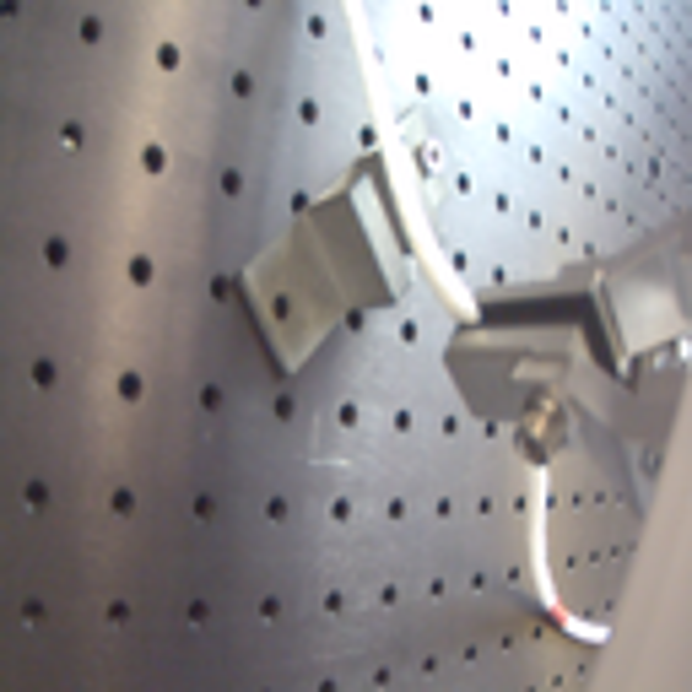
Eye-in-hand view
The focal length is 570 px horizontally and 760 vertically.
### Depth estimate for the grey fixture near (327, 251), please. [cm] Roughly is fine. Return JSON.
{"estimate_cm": 18}

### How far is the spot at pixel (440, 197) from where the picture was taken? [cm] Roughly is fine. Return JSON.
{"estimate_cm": 22}

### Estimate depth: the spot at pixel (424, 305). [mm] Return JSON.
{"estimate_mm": 213}

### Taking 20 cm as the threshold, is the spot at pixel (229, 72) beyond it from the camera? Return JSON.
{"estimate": false}

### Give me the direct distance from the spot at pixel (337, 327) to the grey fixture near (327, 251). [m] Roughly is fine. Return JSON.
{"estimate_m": 0.02}

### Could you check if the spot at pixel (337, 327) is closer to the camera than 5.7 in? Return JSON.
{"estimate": false}

